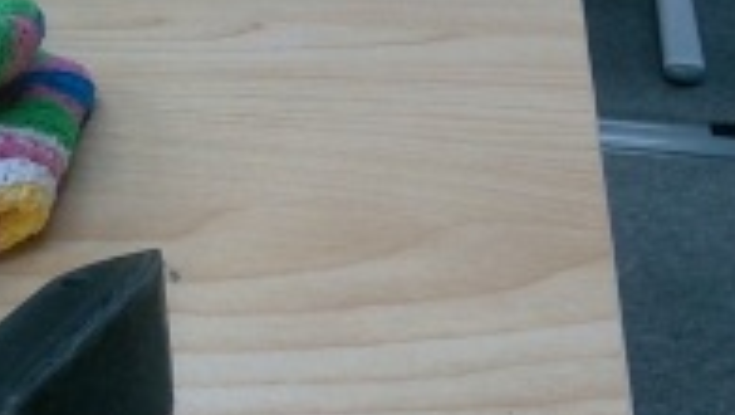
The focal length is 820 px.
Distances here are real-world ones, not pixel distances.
How distant is pixel (525, 149) from pixel (81, 84)? No need to be exact. Spell it out. thirteen centimetres
What depth does the camera see pixel (525, 149) at? No need to be exact. Spell it out. twenty-three centimetres
In terms of distance to the camera, which is greater: pixel (503, 92) or pixel (73, 258)? pixel (503, 92)
Need depth of pixel (714, 216) from the camera. No need to be exact. Spell it out. one hundred twenty-five centimetres
Report the depth value at pixel (601, 333). No need to be exact. Spell it out. eighteen centimetres
Could you estimate how far pixel (329, 330) is from the camera? No need to be exact. Spell it out. eighteen centimetres
how far away is pixel (81, 84) from the camera in this shot
No need to be exact. Spell it out. twenty-four centimetres
